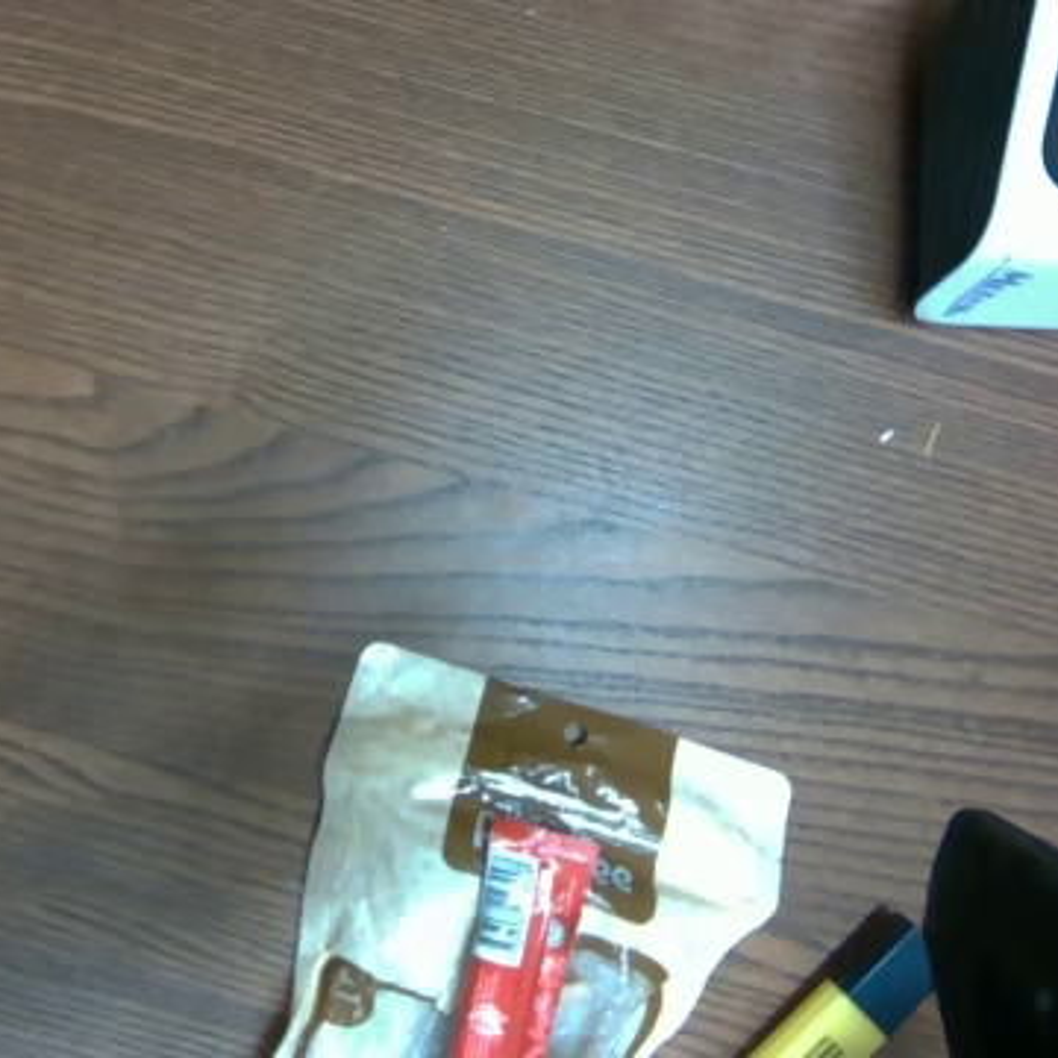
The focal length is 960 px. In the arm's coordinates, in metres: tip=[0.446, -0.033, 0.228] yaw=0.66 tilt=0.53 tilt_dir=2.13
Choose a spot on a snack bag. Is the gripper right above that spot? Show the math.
Snack bag: at (462, 750)
Going straight down, the gripper lands at: (363, 678)
Offset right in the picture ≈ 0.033 m
Offset up in the picture ≈ -0.023 m
Picture right, in the arm's axes = (cos(yaw), sin(yaw)) = (cos(0.66), sin(0.66)) = (0.790, 0.613)
Picture up, in the arm's axes = (-sin(yaw), cos(yaw)) = (-0.613, 0.790)
Move = offset right × picture right + offset up × picture up = 0.033 × (0.790, 0.613) + (-0.023) × (-0.613, 0.790) = (0.040, 0.002) m
Goal = tip + move = (0.446, -0.033) + (0.040, 0.002) = (0.486, -0.031) m
Distance to move = √(0.040² + 0.002²) = 0.040 m
Lined up (within 0.02 m)? 0.040 ≥ 0.02, so no
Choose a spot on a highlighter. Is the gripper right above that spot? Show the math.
Highlighter: at (859, 1003)
Going straight down, the gripper lands at: (363, 678)
Offset right in the picture ≈ 0.164 m
Offset up in the picture ≈ -0.105 m
Picture right, in the arm's axes = (cos(yaw), sin(yaw)) = (cos(0.66), sin(0.66)) = (0.790, 0.613)
Picture up, in the arm's axes = (-sin(yaw), cos(yaw)) = (-0.613, 0.790)
Move = offset right × picture right + offset up × picture up = 0.164 × (0.790, 0.613) + (-0.105) × (-0.613, 0.790) = (0.194, 0.018) m
Goal = tip + move = (0.446, -0.033) + (0.194, 0.018) = (0.640, -0.015) m
Distance to move = √(0.194² + 0.018²) = 0.195 m
Lined up (within 0.02 m)? 0.195 ≥ 0.02, so no
